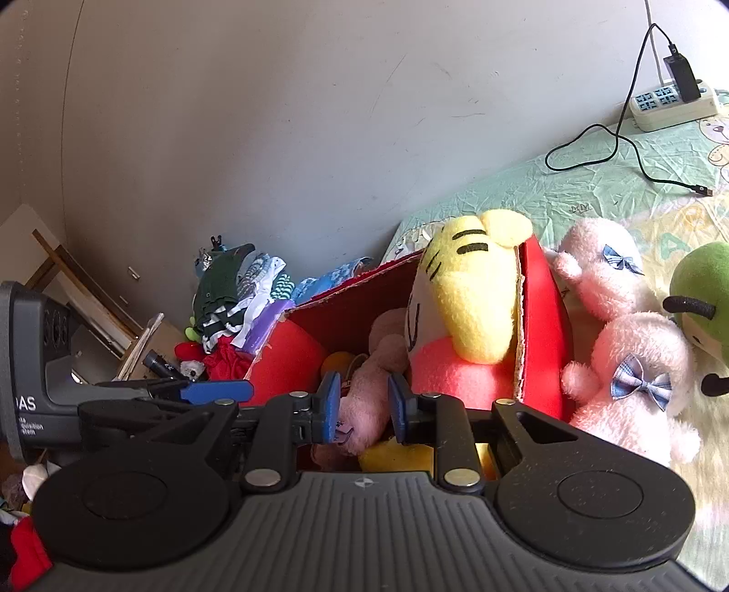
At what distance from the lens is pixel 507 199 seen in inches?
19.78

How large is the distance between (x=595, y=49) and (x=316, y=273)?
0.91 m

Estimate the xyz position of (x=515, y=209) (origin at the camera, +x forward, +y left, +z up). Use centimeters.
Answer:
(46.7, -22.5, 13.1)

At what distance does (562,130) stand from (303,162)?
1.817 ft

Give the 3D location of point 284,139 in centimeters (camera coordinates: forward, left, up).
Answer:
(70.1, 18.5, 35.7)

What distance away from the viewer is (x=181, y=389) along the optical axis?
214 mm

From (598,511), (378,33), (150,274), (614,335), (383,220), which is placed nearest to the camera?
(598,511)

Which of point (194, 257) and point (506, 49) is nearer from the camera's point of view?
point (506, 49)

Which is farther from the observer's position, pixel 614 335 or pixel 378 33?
pixel 378 33

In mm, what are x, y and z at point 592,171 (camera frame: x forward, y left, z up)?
(390, -329, 182)

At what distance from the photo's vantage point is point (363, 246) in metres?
0.86

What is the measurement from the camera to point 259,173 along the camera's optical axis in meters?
0.80

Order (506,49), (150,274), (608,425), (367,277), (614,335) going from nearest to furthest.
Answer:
(608,425)
(614,335)
(367,277)
(506,49)
(150,274)

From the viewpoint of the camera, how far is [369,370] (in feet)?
0.78

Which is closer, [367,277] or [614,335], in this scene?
[614,335]

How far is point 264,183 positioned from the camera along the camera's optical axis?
2.686 feet

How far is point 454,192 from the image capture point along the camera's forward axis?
65.7cm

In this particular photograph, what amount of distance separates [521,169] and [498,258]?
1.551 ft

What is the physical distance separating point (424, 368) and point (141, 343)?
1.36 meters

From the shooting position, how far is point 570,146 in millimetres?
472

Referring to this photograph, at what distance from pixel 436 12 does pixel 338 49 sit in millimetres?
196

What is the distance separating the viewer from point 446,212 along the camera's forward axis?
62.0 centimetres

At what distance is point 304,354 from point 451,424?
1.129 feet
